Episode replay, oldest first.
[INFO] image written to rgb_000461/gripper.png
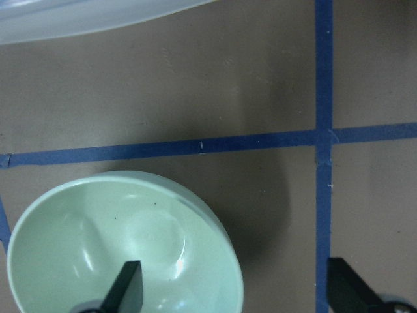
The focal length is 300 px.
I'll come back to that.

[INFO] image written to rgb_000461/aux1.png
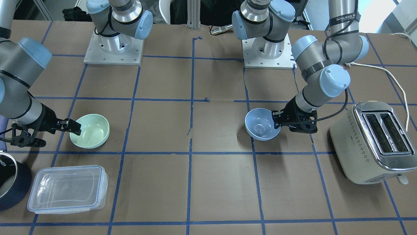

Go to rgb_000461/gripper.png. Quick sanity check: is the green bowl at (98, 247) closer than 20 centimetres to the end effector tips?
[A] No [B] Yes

[B]

